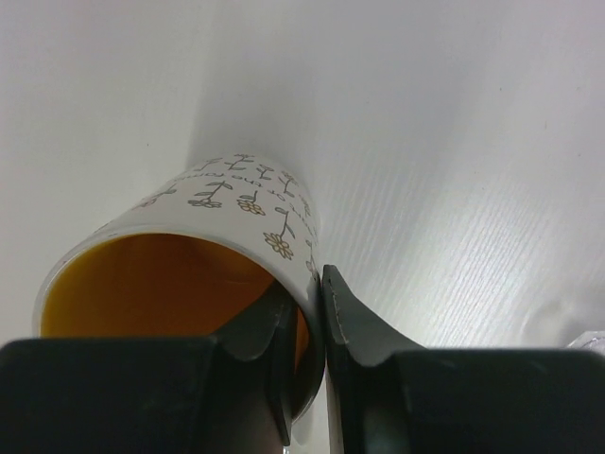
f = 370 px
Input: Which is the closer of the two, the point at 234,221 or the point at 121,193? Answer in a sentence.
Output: Looking at the point at 234,221 and the point at 121,193, what sits nearer the lens is the point at 234,221.
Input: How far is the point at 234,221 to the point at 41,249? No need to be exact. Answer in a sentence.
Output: The point at 234,221 and the point at 41,249 are 22 cm apart.
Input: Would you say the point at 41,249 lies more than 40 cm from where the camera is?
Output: no
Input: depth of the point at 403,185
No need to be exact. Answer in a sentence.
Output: The depth at the point at 403,185 is 21 cm.
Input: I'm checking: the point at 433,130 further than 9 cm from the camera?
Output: yes
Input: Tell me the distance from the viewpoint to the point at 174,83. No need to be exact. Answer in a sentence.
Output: The range from the camera to the point at 174,83 is 21 cm.
